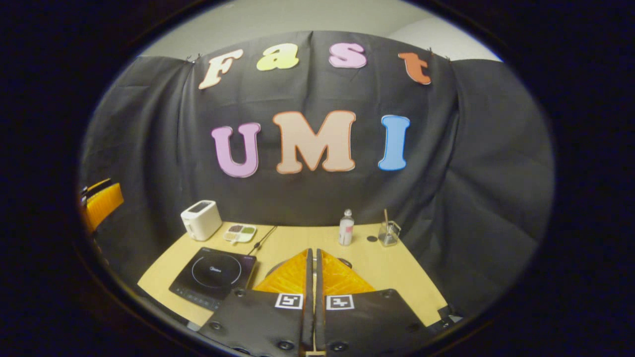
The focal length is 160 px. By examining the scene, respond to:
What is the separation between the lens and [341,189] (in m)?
0.78

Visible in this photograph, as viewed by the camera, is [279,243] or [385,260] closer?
[385,260]

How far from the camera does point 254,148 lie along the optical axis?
2.229ft

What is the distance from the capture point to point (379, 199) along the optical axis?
81.1 cm

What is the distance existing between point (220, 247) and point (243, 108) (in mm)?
750

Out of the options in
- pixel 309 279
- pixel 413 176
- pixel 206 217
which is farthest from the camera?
pixel 413 176

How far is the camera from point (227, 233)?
67.9cm

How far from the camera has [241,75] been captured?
529 mm

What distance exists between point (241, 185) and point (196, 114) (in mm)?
490

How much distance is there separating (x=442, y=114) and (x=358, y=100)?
53.1 centimetres

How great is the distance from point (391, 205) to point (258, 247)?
2.383ft

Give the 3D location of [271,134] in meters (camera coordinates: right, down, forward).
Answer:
(-0.214, -0.247, 0.673)

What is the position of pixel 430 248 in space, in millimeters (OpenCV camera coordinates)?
(788, 528, 812)

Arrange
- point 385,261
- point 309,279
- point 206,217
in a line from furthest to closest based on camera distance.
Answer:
1. point 206,217
2. point 385,261
3. point 309,279

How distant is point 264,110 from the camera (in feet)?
2.07

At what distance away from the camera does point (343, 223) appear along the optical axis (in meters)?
0.66

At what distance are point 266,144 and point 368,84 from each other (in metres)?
0.60

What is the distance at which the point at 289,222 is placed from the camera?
2.722 ft

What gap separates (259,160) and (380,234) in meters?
0.71

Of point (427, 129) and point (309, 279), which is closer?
point (309, 279)

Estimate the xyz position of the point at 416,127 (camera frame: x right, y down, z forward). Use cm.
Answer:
(52.4, -33.4, 68.3)

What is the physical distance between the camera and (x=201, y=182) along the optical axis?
0.68m
